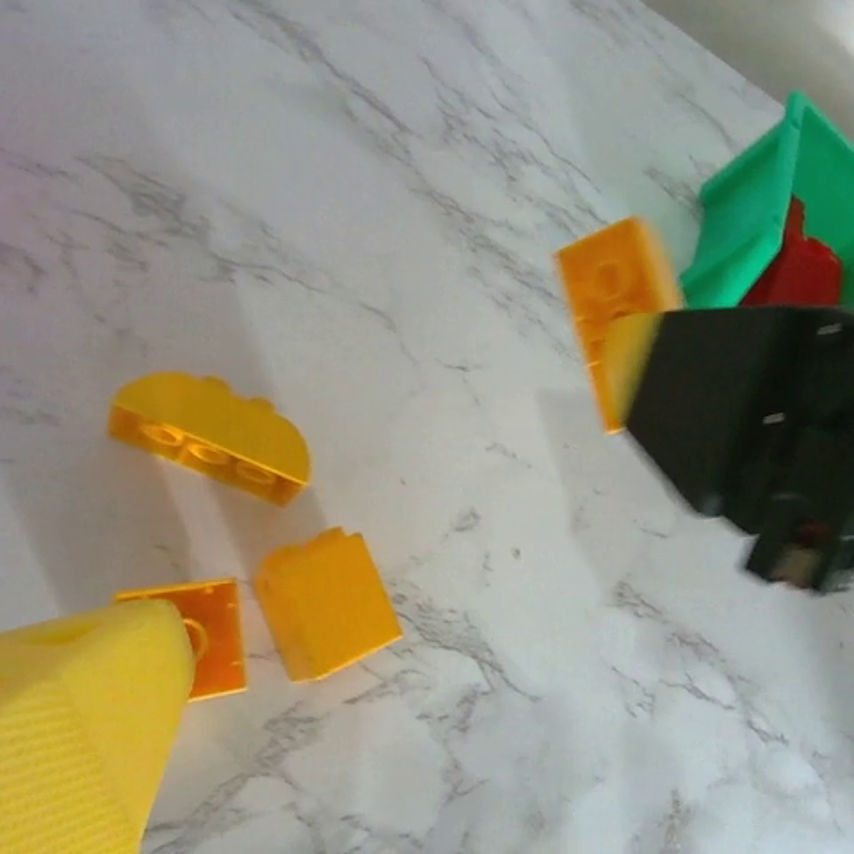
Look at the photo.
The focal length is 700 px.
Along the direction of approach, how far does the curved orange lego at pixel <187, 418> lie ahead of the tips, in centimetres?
12.1

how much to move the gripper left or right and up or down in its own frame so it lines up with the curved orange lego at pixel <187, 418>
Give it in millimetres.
left: 112, down: 34

